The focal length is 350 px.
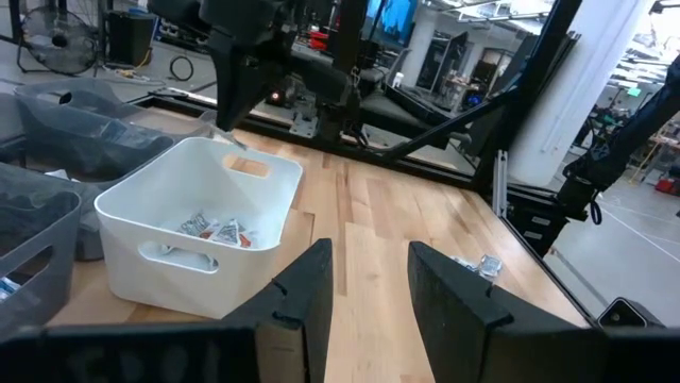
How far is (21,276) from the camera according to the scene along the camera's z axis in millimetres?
248

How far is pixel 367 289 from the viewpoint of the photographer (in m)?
0.42

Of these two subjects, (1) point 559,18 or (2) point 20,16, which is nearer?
(1) point 559,18

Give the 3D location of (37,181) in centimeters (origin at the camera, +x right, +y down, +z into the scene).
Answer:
(-26.8, -1.2, 29.8)

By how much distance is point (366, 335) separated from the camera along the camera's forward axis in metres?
0.35

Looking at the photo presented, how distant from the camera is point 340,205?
574 mm

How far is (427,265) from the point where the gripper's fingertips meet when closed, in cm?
2.5

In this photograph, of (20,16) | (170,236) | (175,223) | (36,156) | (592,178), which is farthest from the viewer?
(20,16)

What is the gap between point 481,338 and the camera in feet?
0.20

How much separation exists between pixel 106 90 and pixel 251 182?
29.6 cm

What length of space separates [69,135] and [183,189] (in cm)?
16.6

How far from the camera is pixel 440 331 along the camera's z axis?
0.266 feet

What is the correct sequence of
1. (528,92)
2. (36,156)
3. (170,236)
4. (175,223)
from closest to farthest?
(170,236), (175,223), (36,156), (528,92)

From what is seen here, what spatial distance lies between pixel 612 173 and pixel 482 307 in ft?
3.23

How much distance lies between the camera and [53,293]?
267 millimetres

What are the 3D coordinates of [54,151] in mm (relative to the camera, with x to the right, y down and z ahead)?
(-376, -56, 443)

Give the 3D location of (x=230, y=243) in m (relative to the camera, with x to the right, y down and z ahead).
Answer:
(-0.128, 0.055, 0.387)

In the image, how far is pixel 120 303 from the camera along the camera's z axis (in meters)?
0.30

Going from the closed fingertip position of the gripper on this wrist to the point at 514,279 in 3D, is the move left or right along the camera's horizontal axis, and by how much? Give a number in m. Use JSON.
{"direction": "right", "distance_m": 0.257}

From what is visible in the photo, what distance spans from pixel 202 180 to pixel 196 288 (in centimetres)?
19.5

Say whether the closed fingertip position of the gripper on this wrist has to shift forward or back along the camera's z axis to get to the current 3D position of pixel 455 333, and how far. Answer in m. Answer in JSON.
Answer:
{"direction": "back", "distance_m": 0.037}

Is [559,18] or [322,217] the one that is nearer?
[322,217]

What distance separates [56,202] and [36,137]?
22.2cm

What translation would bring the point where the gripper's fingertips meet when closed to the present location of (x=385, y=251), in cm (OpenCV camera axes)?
(5.1, 6.3, 39.0)

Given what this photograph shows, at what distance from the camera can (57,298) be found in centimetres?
27.5

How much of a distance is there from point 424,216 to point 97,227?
49.0 centimetres

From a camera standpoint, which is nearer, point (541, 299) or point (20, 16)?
point (541, 299)
